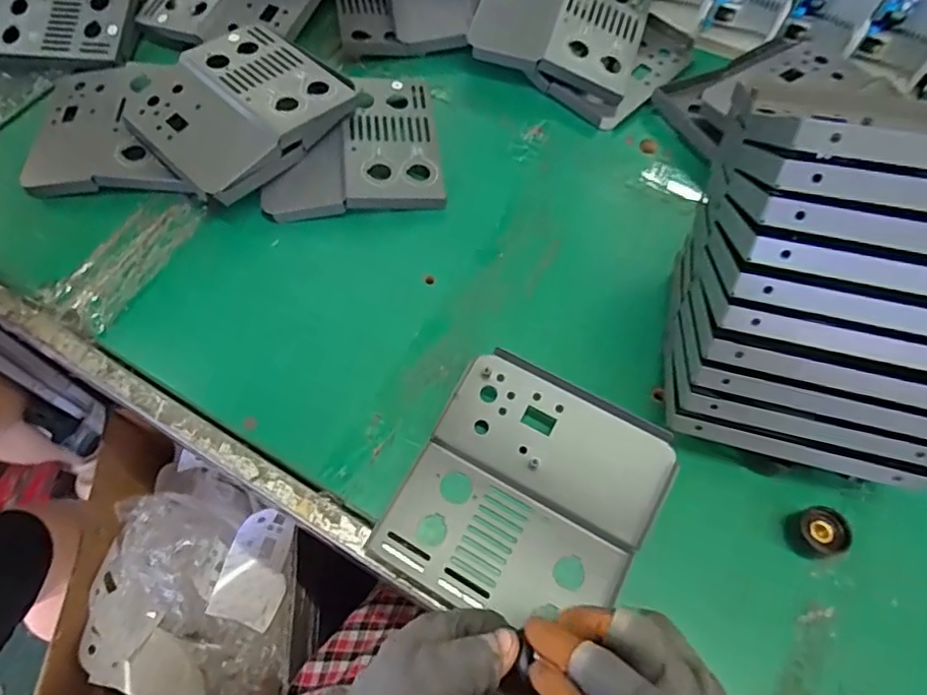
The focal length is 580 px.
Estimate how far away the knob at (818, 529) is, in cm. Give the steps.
Endpoints: (783, 532), (851, 532)
Actual size ≈ 4.5 cm
Size in the image = 851 − 783 = 68 px
Distance = focal length × actual size / size in the image = 580 × 4.5 / 68 = 38.4 cm
